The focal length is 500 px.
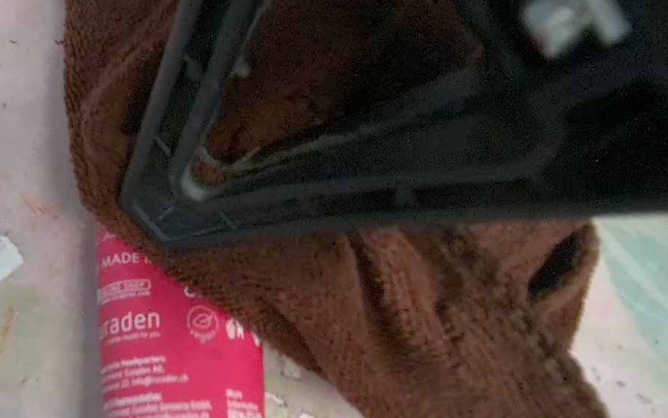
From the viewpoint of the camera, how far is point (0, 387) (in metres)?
0.088

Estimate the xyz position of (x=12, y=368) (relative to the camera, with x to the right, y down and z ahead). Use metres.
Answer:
(-0.067, 0.032, 0.091)

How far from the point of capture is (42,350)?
9.4cm

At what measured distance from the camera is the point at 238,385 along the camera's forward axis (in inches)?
3.50

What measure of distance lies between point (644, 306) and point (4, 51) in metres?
0.175

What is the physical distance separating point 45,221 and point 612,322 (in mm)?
142

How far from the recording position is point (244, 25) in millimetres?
62

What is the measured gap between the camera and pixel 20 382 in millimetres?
90

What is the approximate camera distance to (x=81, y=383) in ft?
0.311

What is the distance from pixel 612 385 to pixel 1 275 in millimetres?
147

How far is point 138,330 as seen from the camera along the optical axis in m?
0.085

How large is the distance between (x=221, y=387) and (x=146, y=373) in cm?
1.4

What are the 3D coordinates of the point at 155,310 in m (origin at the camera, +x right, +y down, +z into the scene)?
(-0.033, 0.018, 0.087)

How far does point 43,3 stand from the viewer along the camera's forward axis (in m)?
0.120

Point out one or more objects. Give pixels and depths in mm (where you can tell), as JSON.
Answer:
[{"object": "toothpaste tube", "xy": [178, 373], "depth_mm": 84}, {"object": "brown cloth", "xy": [403, 322]}]
